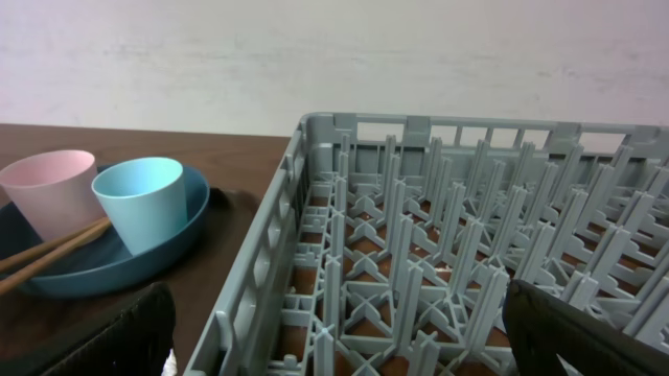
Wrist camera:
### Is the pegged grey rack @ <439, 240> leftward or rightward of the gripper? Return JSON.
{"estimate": "right"}

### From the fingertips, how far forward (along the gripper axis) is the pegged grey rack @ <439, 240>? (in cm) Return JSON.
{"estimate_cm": 21.9}

